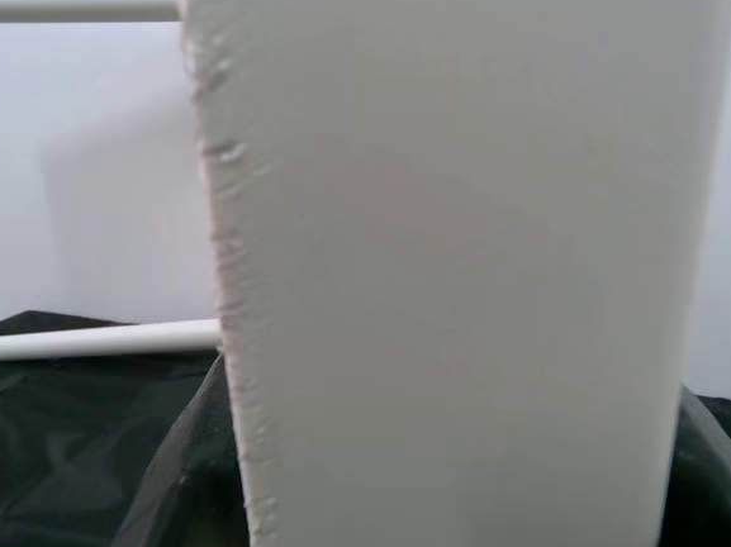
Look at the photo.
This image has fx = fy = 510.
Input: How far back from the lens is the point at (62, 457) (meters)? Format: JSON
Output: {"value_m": 0.443}
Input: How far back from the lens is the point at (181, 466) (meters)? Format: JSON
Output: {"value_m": 0.059}
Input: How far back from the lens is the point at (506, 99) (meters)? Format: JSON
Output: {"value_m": 0.053}
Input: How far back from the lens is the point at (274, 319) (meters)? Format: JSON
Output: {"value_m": 0.061}
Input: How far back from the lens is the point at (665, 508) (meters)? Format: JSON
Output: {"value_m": 0.060}
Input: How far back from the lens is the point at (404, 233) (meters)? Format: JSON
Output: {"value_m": 0.058}
